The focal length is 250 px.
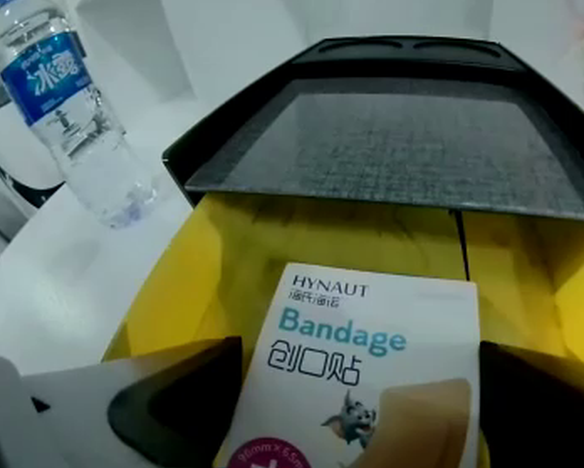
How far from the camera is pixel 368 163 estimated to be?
10.6cm

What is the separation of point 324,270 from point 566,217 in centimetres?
10.1

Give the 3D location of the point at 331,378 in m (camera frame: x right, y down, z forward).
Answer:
(0.013, 0.055, 0.090)

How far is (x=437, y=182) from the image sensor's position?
8.8 cm

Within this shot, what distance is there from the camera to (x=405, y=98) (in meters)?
0.14

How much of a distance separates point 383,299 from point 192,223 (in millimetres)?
96

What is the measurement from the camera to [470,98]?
125 millimetres

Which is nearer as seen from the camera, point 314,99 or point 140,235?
point 314,99

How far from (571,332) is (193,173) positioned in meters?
0.20

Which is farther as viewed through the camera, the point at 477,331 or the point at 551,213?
the point at 477,331

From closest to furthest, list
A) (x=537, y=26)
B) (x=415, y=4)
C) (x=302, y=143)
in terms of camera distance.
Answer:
(x=302, y=143) < (x=537, y=26) < (x=415, y=4)

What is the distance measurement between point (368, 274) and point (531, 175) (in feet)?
0.28

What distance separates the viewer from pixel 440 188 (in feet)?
0.28

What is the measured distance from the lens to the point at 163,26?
402mm

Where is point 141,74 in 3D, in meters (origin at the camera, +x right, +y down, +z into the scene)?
(-0.299, -0.287, 0.417)

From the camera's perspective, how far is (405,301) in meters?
0.10

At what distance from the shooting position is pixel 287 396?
0.295 feet
